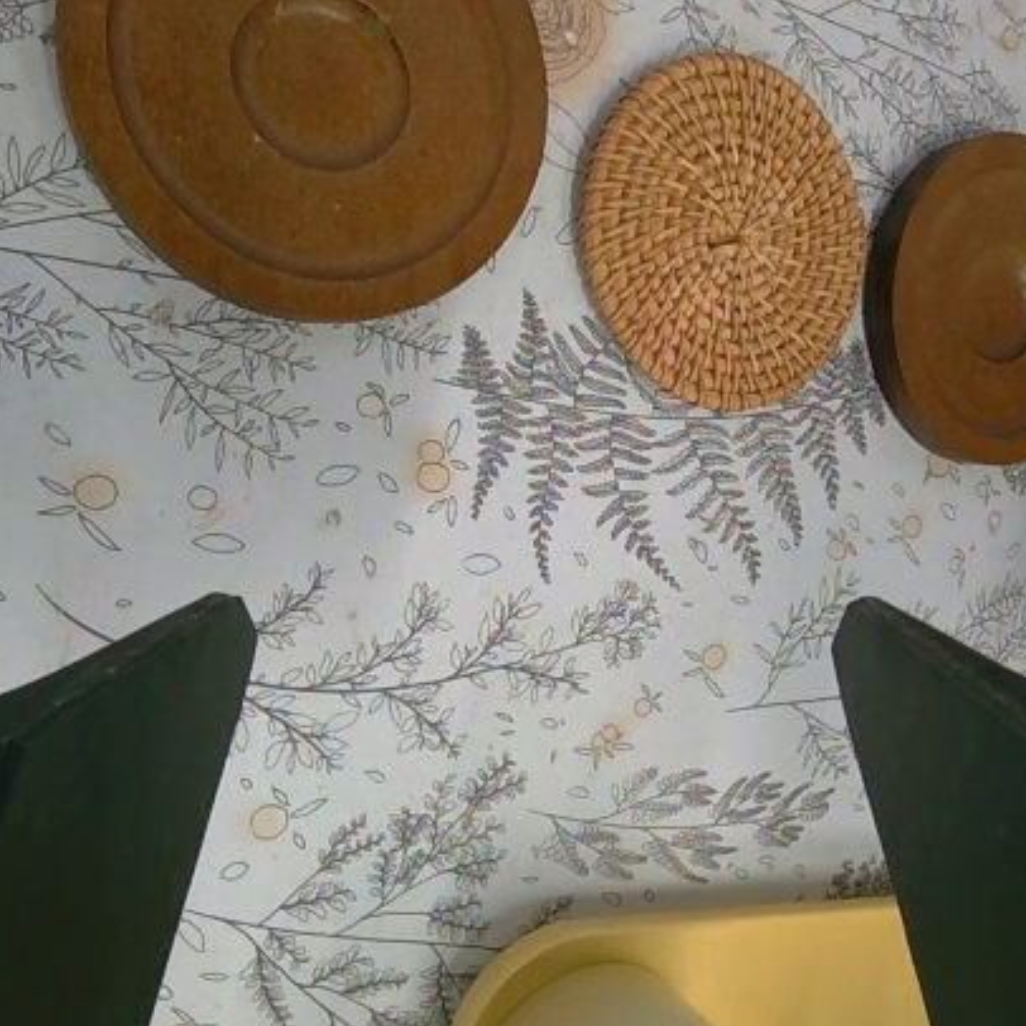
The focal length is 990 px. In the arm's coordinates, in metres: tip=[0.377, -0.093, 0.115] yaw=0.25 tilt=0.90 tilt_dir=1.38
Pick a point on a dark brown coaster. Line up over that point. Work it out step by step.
Dark brown coaster: at (299, 82)
Going straight down, the gripper lands at: (341, 536)
Offset right in the image ≈ -0.011 m
Offset up in the image ≈ 0.104 m
Image right, in the arm's axes = (cos(yaw), sin(yaw)) = (cos(0.25), sin(0.25)) = (0.969, 0.247)
Image up, in the arm's axes = (-sin(yaw), cos(yaw)) = (-0.247, 0.969)
Move = offset right × image right + offset up × image up = -0.011 × (0.969, 0.247) + 0.104 × (-0.247, 0.969) = (-0.036, 0.098) m
New position = tip + move = (0.377, -0.093) + (-0.036, 0.098) = (0.341, 0.005) m
Length of the move = √((-0.036)² + 0.098²) = 0.104 m
Already lined up (within 0.02 m)? 0.104 ≥ 0.02, so no
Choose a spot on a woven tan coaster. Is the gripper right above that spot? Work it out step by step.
Woven tan coaster: at (721, 231)
Going straight down, the gripper lands at: (341, 536)
Offset right in the image ≈ 0.107 m
Offset up in the image ≈ 0.081 m
Image right, in the arm's axes = (cos(yaw), sin(yaw)) = (cos(0.25), sin(0.25)) = (0.969, 0.247)
Image up, in the arm's axes = (-sin(yaw), cos(yaw)) = (-0.247, 0.969)
Move = offset right × image right + offset up × image up = 0.107 × (0.969, 0.247) + 0.081 × (-0.247, 0.969) = (0.084, 0.105) m
New position = tip + move = (0.377, -0.093) + (0.084, 0.105) = (0.461, 0.012) m
Length of the move = √(0.084² + 0.105²) = 0.134 m
Lined up (within 0.02 m)? 0.134 ≥ 0.02, so no
